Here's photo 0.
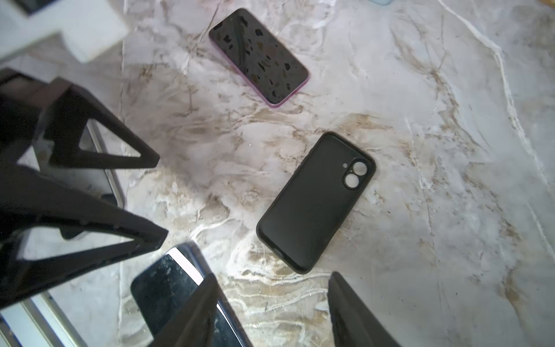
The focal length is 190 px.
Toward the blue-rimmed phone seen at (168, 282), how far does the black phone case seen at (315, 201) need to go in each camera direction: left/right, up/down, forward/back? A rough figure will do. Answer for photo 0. Left: 16 centimetres / down: 8 centimetres / back: 2 centimetres.
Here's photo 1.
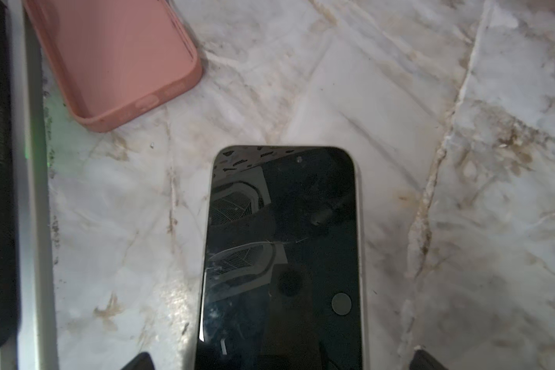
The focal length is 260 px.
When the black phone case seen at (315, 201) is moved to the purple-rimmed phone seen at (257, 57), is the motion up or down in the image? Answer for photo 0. Up.
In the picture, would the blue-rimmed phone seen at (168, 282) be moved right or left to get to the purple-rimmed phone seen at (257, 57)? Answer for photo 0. Right.
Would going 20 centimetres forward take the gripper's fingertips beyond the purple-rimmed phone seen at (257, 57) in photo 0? No.
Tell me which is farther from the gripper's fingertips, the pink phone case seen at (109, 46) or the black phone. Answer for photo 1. The pink phone case.
